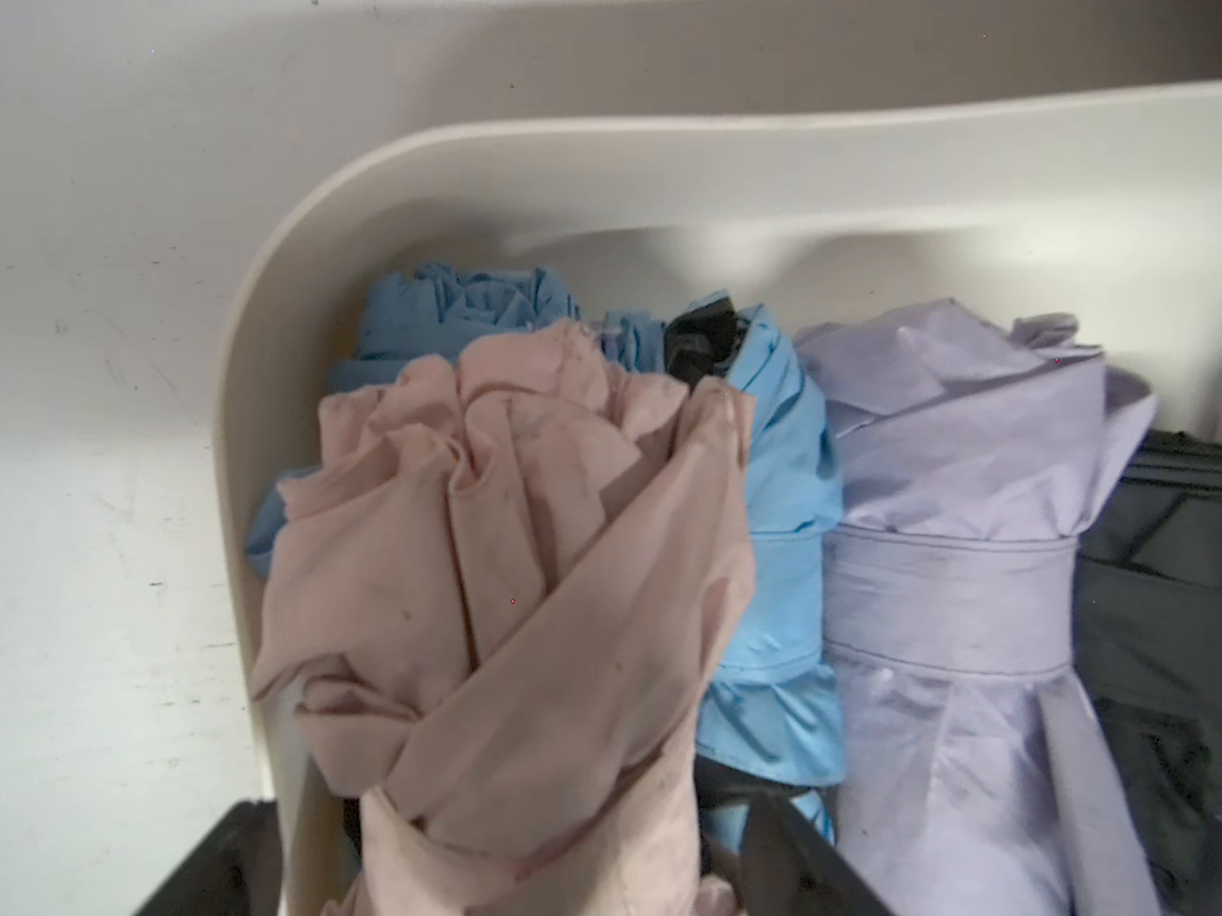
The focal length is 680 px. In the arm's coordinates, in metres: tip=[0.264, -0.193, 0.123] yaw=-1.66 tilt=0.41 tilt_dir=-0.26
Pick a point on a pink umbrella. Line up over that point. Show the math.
Pink umbrella: pixel (500, 605)
Going straight down, the gripper lands at: (512, 819)
Error right in the picture: about -0.001 m
Error up in the picture: about 0.028 m
Picture right, in the arm's axes = (cos(yaw), sin(yaw)) = (cos(-1.66), sin(-1.66)) = (-0.089, -0.996)
Picture up, in the arm's axes = (-sin(yaw), cos(yaw)) = (0.996, -0.089)
Move = error right * picture right + error up * picture up = -0.001 * (-0.089, -0.996) + 0.028 * (0.996, -0.089) = (0.028, -0.001) m
New position = tip + move = (0.264, -0.193) + (0.028, -0.001) = (0.292, -0.194) m
Length of the move = sqrt(0.028^2 + (-0.001)^2) = 0.028 m
Lined up before the move (within 0.02 m)? 0.028 >= 0.02, so no
